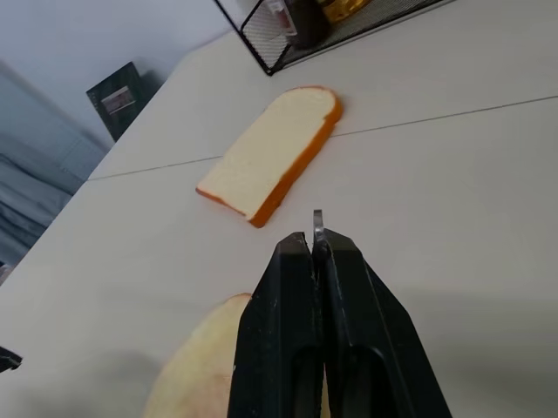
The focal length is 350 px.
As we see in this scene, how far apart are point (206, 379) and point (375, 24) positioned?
33.6 centimetres

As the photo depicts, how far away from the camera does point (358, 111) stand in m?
0.272

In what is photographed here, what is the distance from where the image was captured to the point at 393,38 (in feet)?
1.017

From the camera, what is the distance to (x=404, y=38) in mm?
299

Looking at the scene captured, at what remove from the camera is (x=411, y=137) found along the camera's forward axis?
0.221 meters

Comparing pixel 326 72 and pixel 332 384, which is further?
pixel 326 72

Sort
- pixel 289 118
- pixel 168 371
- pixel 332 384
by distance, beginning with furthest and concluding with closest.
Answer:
pixel 289 118 > pixel 168 371 > pixel 332 384

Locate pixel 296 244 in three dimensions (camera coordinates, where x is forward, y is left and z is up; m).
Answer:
(0.085, -0.005, -0.009)

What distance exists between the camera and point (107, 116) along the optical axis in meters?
1.068

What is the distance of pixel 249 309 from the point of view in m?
0.071

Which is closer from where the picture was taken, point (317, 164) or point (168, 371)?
point (168, 371)

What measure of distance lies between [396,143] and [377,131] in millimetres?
23

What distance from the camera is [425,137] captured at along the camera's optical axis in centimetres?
21.4

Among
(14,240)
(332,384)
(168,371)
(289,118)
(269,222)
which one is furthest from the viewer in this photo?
(14,240)

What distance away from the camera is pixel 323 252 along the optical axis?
84 mm

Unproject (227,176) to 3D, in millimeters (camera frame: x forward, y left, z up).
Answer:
(302, 41, 28)

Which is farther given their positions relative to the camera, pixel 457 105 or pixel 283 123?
pixel 283 123

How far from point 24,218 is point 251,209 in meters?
1.273

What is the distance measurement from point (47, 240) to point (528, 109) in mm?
652

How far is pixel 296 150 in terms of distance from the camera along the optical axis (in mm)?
266

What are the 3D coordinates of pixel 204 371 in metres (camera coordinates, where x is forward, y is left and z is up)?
(0.187, 0.038, -0.089)

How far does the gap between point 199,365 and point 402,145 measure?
18.1cm

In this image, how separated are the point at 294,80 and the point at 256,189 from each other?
0.176 meters
